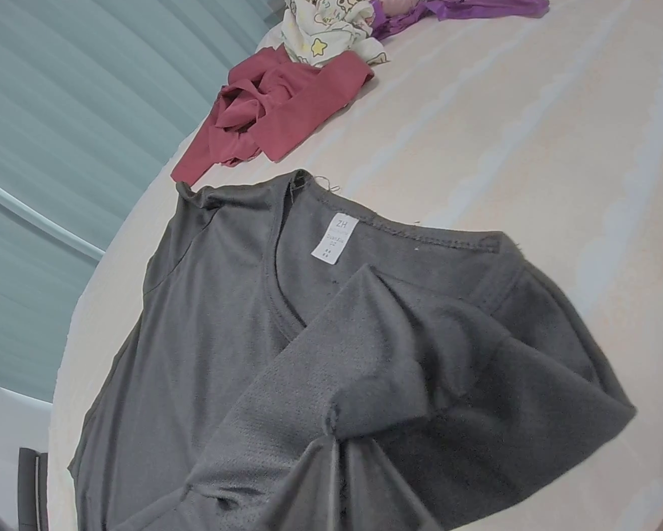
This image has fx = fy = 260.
The spot at (239,155) appears at a camera distance of 32.7 centimetres.
Straight-line distance, the spot at (174,125) to the spot at (495,216): 162.0 centimetres.
The z-distance from the camera to the spot at (469,103) is 16.9 centimetres.
